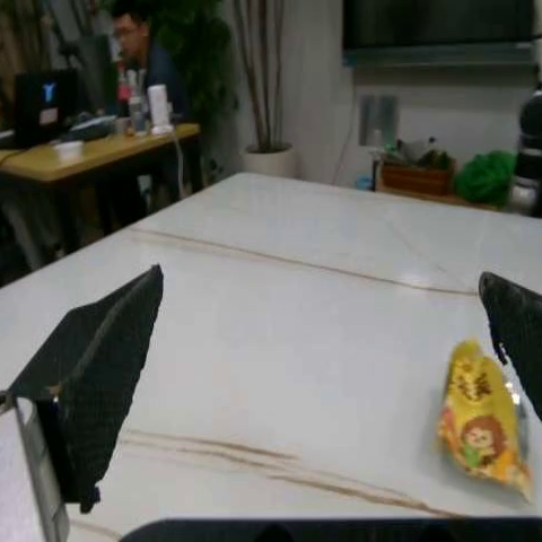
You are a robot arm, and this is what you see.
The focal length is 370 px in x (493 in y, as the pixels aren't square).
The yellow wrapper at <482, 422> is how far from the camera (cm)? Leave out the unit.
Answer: 29.7
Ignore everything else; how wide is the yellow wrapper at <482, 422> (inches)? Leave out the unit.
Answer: 2.5
